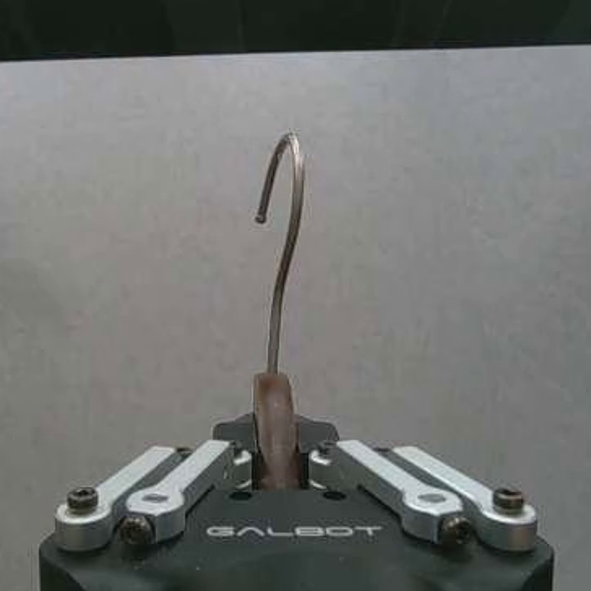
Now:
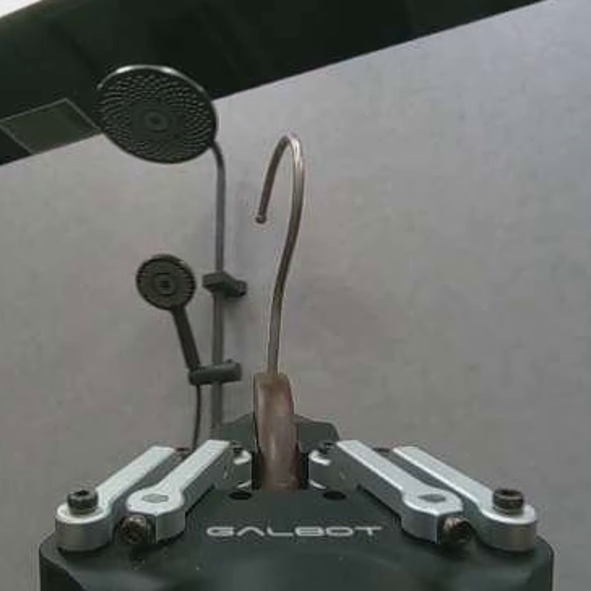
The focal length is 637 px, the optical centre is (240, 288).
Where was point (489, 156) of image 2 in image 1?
[178, 177]
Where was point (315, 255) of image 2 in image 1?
[11, 239]
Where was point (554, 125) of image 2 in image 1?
[232, 161]
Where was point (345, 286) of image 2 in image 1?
[34, 272]
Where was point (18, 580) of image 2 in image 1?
out of view
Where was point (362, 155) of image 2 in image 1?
[71, 152]
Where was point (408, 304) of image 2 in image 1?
[88, 296]
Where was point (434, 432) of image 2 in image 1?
[91, 412]
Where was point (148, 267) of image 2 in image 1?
out of view
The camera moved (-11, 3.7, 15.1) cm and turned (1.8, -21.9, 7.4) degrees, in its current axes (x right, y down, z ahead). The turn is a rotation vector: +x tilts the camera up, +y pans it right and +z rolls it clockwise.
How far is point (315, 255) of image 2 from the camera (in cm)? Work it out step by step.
Match in image 1: (11, 239)
Lens distortion: small
Without the rotation = (11, 239) rotated by (-1.8, 21.9, -7.4) degrees = (260, 274)
Disparity in x = 260 - 315 = -55 px
Pixels from centre = 260 - 240 = 20 px
Depth = (focal length × move right - pixels from centre × move ahead) / disparity = (637 × (-11) - 20 × 15.1) / (-55) = (-7007 - 302) / (-55) = -7309 / (-55) = 132.9 cm
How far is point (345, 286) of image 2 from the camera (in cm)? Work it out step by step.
Match in image 1: (34, 272)
Lens distortion: small
Without the rotation = (34, 272) rotated by (-1.8, 21.9, -7.4) degrees = (285, 303)
Disparity in x = 285 - 345 = -60 px
Pixels from centre = 285 - 240 = 45 px
Depth = (focal length × move right - pixels from centre × move ahead) / disparity = (637 × (-11) - 45 × 15.1) / (-60) = (-7007 - 679.5) / (-60) = -7686.5 / (-60) = 128.1 cm
